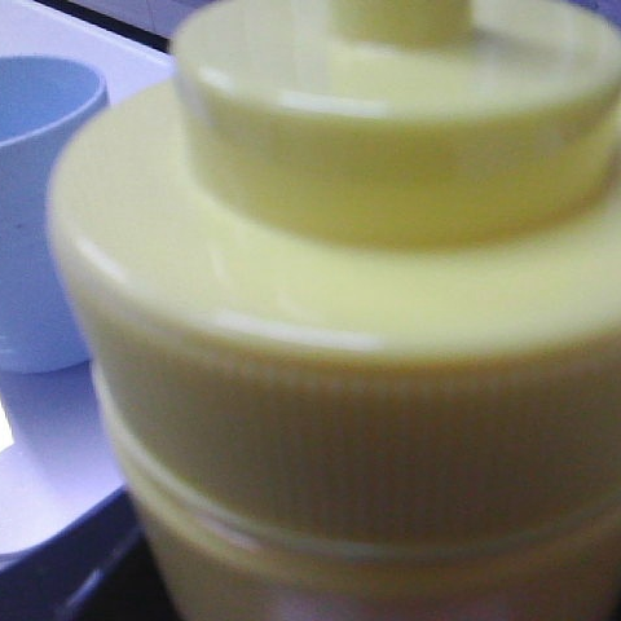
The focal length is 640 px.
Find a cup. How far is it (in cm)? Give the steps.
Position in the image: (36, 97)
Edges: (43, 56), (43, 370)
Apparent span = 370 - 56 = 314 px
Actual span ~ 10.2 cm
Depth = focal length * actual span / apparent span = 640 * 10.2 / 314 = 20.8 cm
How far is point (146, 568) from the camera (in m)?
0.07
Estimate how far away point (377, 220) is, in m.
0.07
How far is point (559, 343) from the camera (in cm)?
6.2
